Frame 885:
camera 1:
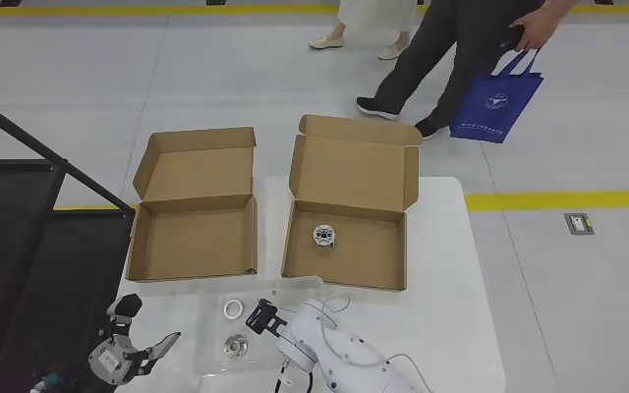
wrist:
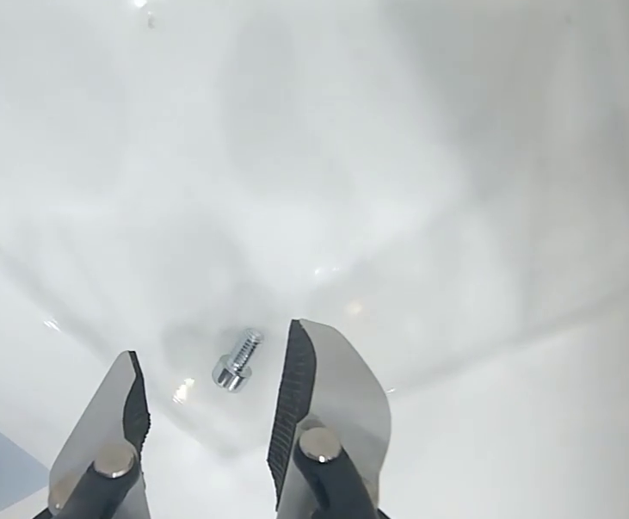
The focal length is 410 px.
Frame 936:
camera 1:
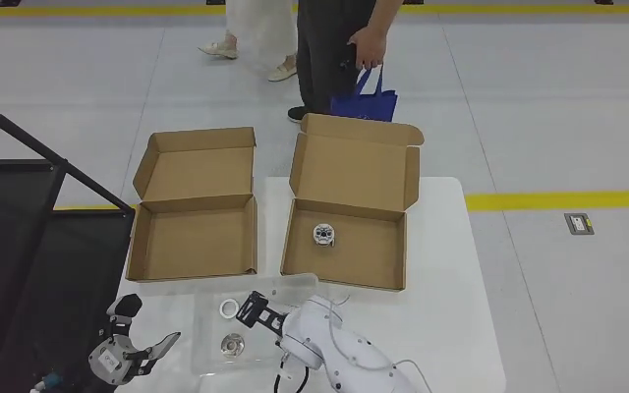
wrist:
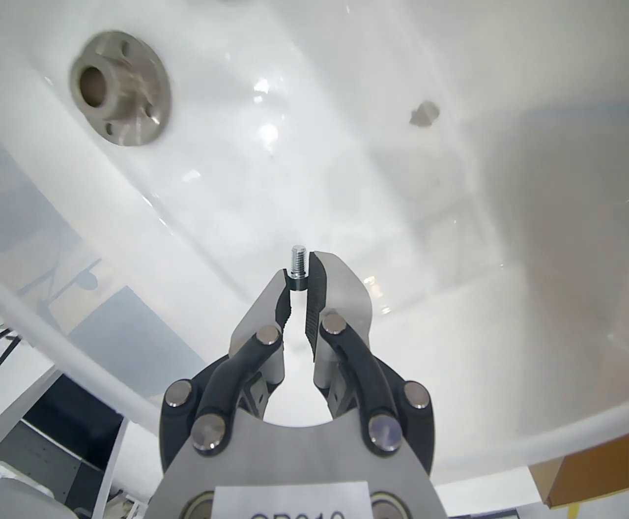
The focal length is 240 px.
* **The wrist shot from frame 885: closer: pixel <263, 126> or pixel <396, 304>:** pixel <263, 126>
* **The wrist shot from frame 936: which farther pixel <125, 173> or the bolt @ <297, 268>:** pixel <125, 173>
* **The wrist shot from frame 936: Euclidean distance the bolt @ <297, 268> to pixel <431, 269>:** 10 centimetres
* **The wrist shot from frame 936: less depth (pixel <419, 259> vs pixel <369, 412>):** pixel <369, 412>
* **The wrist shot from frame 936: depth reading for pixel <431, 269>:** 16 centimetres
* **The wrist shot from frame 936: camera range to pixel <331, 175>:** 14 centimetres
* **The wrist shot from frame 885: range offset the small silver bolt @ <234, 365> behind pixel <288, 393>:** 5 centimetres
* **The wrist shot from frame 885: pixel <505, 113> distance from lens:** 12 centimetres
